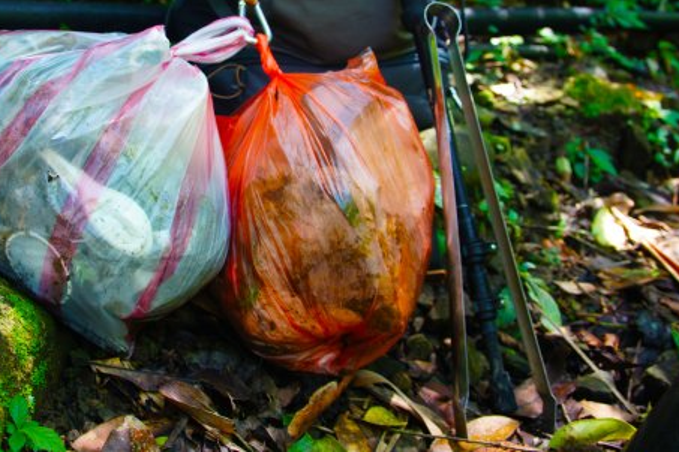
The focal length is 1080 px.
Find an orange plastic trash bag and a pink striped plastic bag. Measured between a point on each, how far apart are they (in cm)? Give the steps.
Orange plastic trash bag: at (324, 216), depth ≈ 106.4 cm
Pink striped plastic bag: at (89, 168), depth ≈ 100.9 cm
Offset across the image ≈ 22.8 cm
Depth offset = 106.4 - 100.9 = 5.5 cm
Total distance = √(offset across the image² + depth offset²) = √(22.8² + 5.5²) = 23.5 cm
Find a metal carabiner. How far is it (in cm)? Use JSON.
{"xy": [252, 2], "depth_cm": 118.8}
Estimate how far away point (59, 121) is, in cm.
102.0
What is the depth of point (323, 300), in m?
1.072
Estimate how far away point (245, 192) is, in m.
1.088
